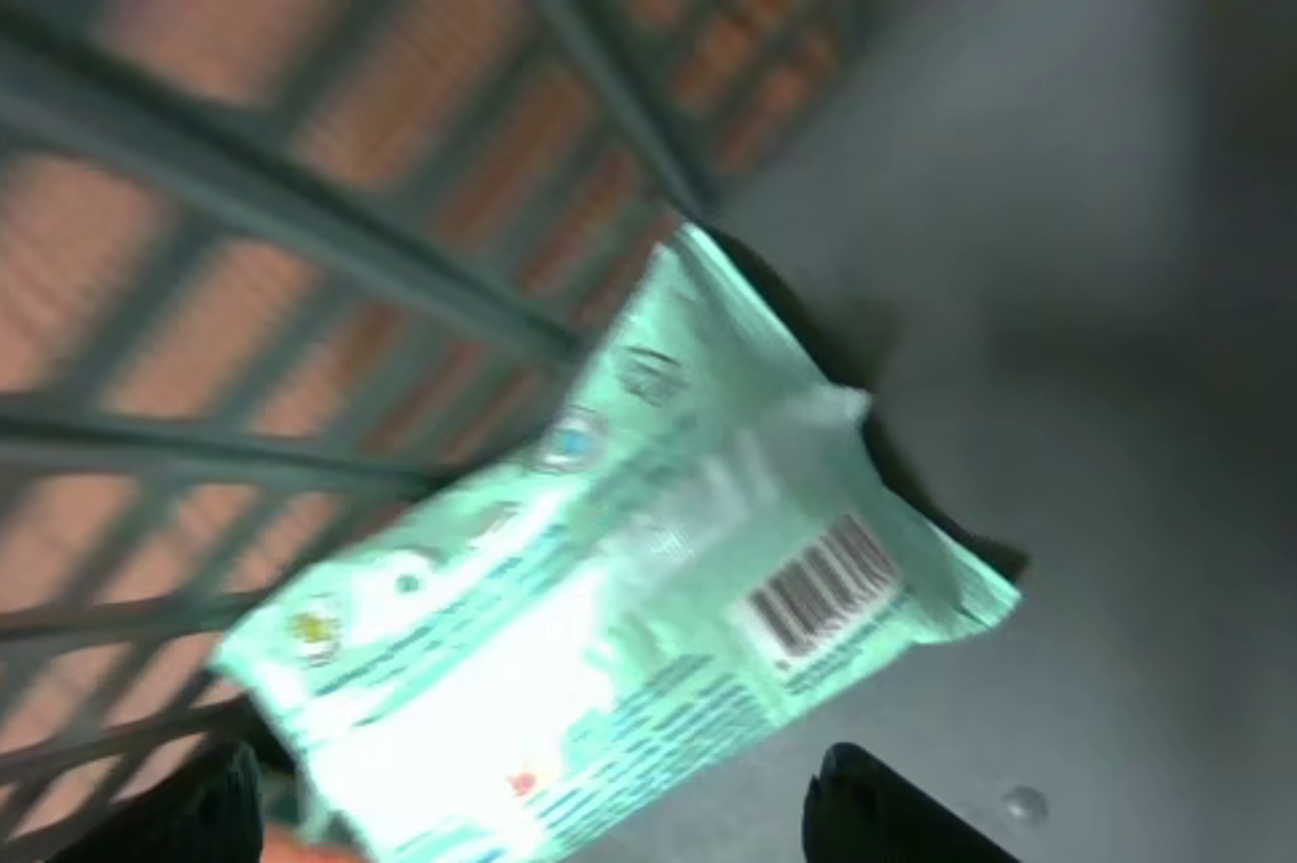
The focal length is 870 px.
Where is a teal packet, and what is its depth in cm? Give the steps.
Pixel: (615, 607)
Endpoints: (334, 811), (867, 405)
Size in pixels = √((867 − 334)² + (811 − 405)²) = 670 px
True size ≈ 11.6 cm
Depth = focal length × true size ÷ size in pixels = 870 × 11.6 ÷ 670 = 15.1 cm
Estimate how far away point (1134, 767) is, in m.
0.15
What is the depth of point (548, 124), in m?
0.11
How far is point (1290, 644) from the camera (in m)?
0.14
